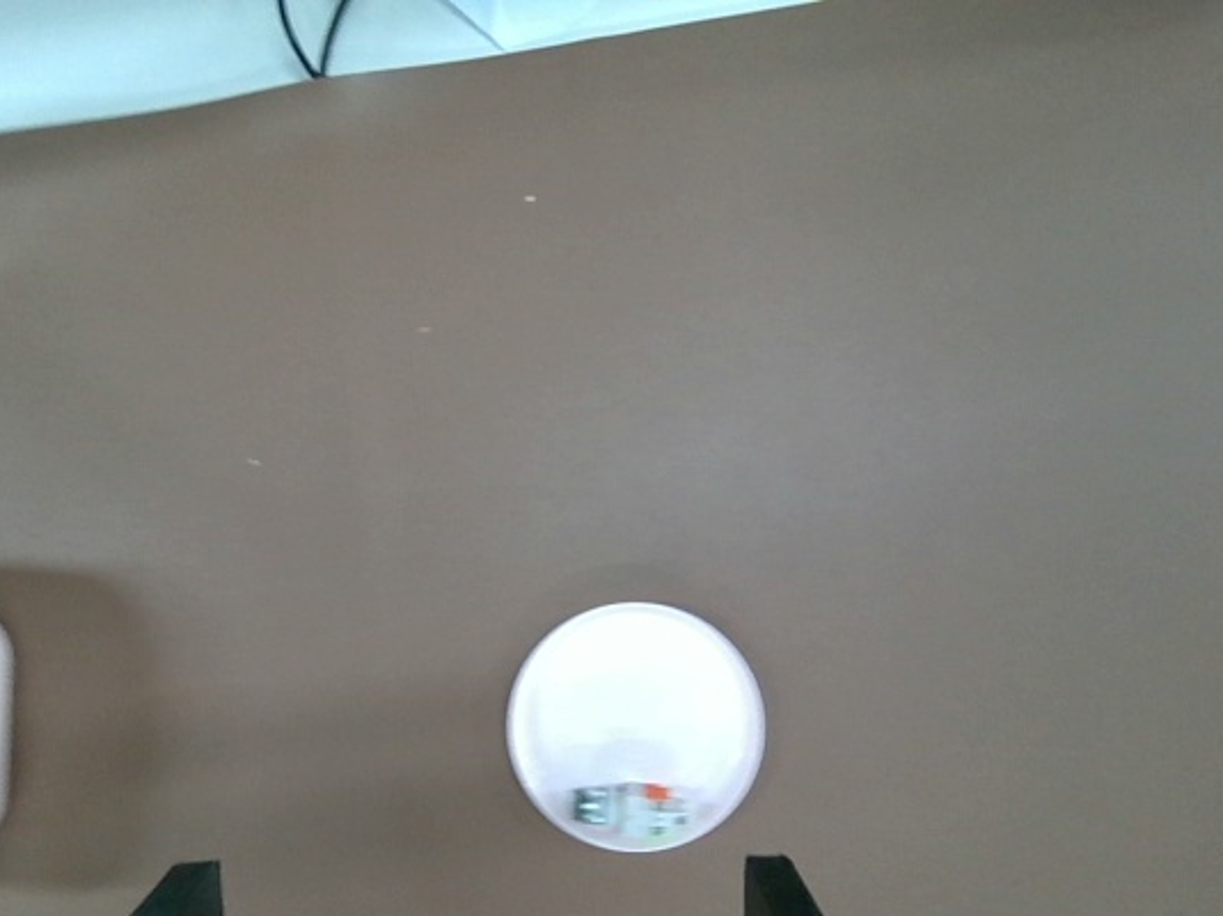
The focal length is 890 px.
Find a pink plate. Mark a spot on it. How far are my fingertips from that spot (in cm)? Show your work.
Where the fingertips would meet: at (485, 876), depth ≈ 16.4 cm
Pink plate: at (633, 727), depth ≈ 66.8 cm
Forward = object depth − fingertip depth = 66.8 − 16.4 = 50.4 cm
Right of the fingertips ≈ 7.8 cm
Down from the fingertips ≈ 7.1 cm
Distance = √(forward² + right² + down²) = √(50.4² + 7.8² + 7.1²) = 51.5 cm
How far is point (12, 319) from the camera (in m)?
0.706
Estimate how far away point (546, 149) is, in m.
0.674
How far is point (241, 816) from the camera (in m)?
0.693
